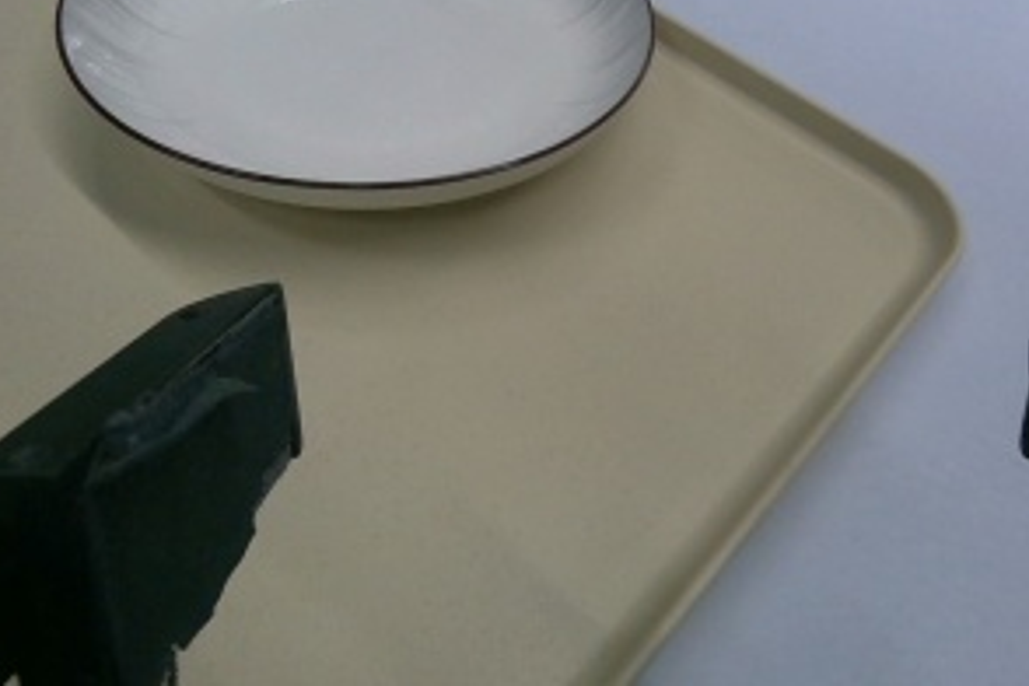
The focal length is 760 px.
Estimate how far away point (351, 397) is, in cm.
18.7
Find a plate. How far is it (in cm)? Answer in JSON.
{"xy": [351, 19], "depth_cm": 28.0}
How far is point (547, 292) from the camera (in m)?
0.21
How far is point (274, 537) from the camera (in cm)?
16.2
